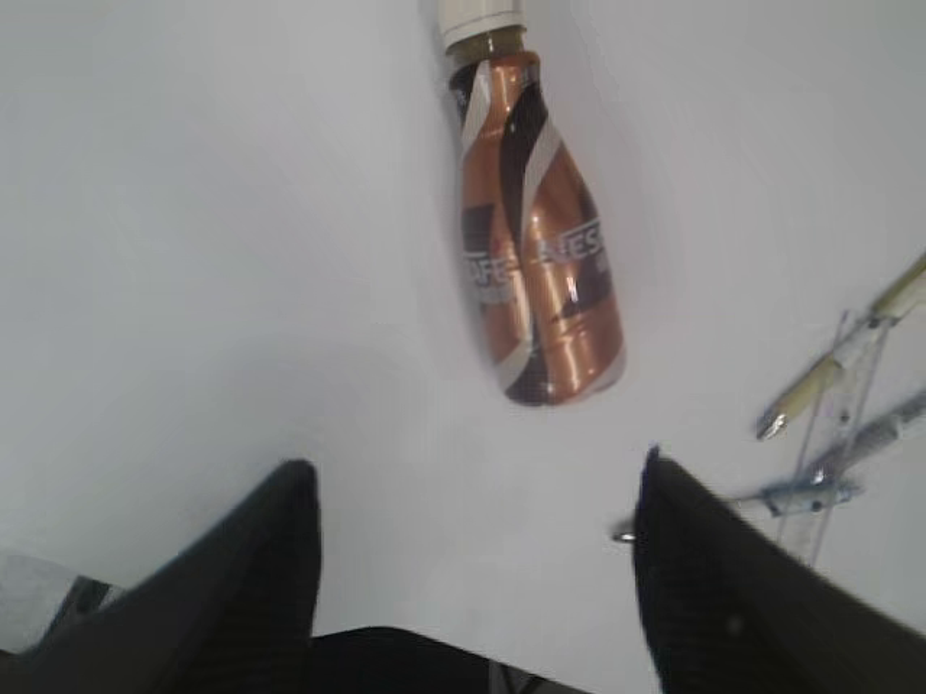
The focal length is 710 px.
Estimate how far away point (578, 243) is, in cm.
27.6
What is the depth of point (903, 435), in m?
0.401
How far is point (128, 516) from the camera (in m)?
0.314
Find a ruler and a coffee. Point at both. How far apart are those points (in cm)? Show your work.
Ruler: pixel (847, 450), depth ≈ 39.0 cm
Coffee: pixel (534, 266), depth ≈ 27.3 cm
Offset in the image plane ≈ 20.2 cm
Depth offset = 39.0 - 27.3 = 11.7 cm
Distance = sqrt(offset in the image plane^2 + depth offset^2) = sqrt(20.2^2 + 11.7^2) = 23.3 cm
